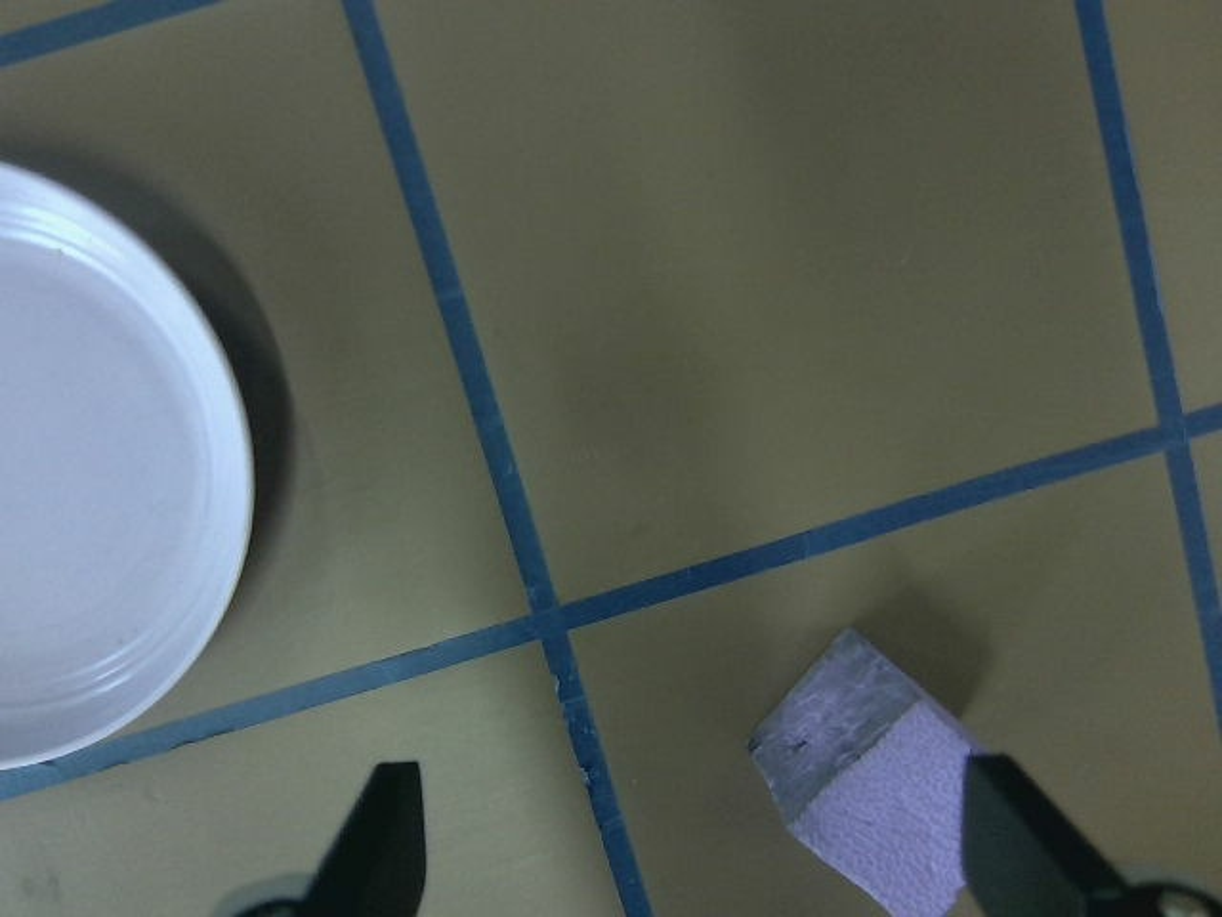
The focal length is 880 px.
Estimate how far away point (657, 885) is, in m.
0.336
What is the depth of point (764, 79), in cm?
30.2
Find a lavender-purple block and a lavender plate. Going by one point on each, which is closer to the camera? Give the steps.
Lavender-purple block: at (871, 793), depth ≈ 26.9 cm
Lavender plate: at (94, 533), depth ≈ 30.8 cm
Compare the depths: 26.9 < 30.8
Closer to the camera: lavender-purple block
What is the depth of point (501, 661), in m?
0.322
